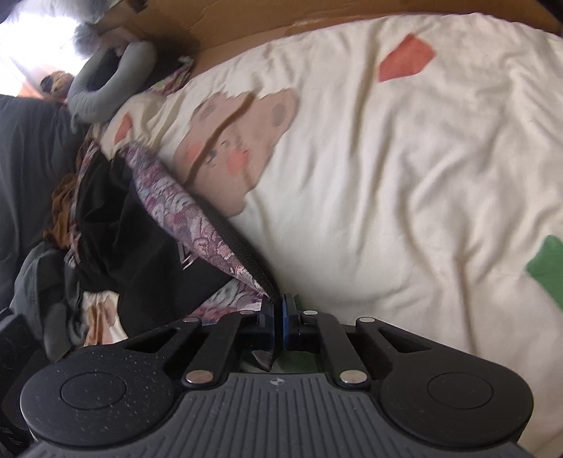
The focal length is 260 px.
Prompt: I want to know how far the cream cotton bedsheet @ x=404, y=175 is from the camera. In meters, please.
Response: 0.179 m.

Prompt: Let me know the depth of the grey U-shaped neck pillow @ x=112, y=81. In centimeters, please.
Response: 43.8 cm.

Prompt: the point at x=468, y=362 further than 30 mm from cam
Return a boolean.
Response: True

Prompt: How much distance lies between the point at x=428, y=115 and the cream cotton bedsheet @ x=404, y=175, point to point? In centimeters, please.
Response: 6.3 cm.

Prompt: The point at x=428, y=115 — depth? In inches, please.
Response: 6.9 in.

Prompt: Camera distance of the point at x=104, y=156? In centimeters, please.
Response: 44.0 cm.

